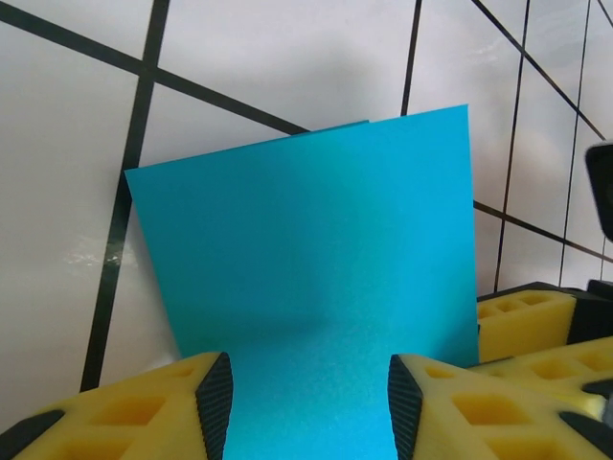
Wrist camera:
Please tell me the depth of the surface at (301, 71) as seen from the camera.

Around 4.9 inches.

What depth does the camera see the surface at (443, 15) at?

Estimated at 6.8 inches.

What's the camera's distance to the surface at (384, 424)?

About 4.9 inches.

How far off is the surface at (499, 71) from whoever took this picture?

Maybe 8.1 inches.

Is the surface at (580, 330) located more distant from the camera compared to the surface at (334, 406)?

Yep

Estimate how far from the lens the surface at (431, 199) is.

The camera is 4.4 inches from the surface at (431, 199).

Measure how far the surface at (301, 71) and the surface at (499, 71) are from each other.

It comes to 5.5 inches.

